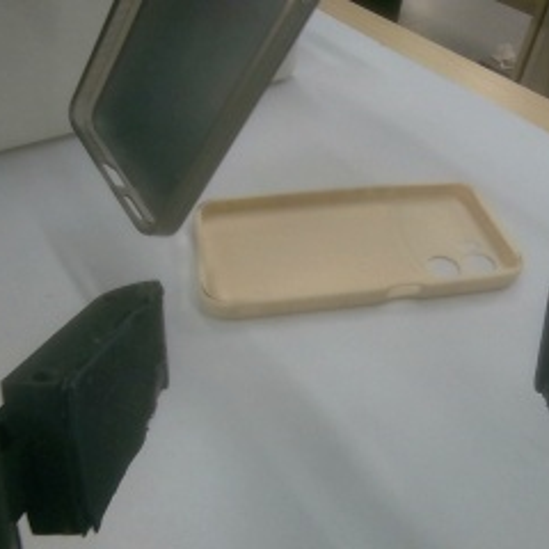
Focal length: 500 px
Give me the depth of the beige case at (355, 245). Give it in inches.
Looks like 10.7 in.
